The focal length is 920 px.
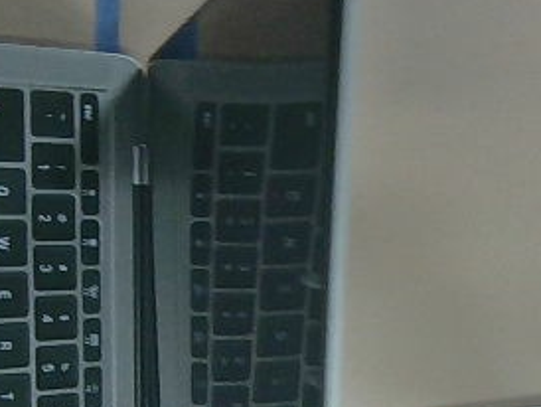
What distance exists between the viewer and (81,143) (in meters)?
0.358

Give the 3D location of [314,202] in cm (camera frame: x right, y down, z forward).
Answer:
(0.9, 0.0, 17.8)

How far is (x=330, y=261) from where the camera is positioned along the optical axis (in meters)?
0.167

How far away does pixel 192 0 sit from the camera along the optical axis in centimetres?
38.9

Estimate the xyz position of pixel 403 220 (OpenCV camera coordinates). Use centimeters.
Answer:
(6.4, 0.8, 43.8)

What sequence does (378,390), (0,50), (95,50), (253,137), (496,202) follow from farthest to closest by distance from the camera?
(496,202) > (378,390) > (95,50) > (0,50) > (253,137)

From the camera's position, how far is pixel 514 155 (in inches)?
18.56

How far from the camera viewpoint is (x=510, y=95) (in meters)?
0.470

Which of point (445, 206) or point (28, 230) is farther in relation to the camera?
point (445, 206)

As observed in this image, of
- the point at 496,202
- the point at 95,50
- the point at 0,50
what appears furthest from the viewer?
the point at 496,202

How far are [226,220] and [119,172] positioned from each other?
11.5cm

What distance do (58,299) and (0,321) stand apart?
2.3 centimetres

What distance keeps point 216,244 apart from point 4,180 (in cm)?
10.8

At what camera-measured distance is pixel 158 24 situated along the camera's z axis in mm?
382

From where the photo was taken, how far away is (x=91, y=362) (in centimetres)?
35.9

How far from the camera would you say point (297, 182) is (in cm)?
19.1

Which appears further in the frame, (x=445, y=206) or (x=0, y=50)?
(x=445, y=206)

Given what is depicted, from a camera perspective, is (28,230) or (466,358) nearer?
(28,230)

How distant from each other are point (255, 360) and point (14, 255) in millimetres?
153

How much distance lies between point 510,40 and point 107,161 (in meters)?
0.222

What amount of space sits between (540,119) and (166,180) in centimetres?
21.9

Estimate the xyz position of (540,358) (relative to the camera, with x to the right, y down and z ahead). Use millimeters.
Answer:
(143, 82, 480)

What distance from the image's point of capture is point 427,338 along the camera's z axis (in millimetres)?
444
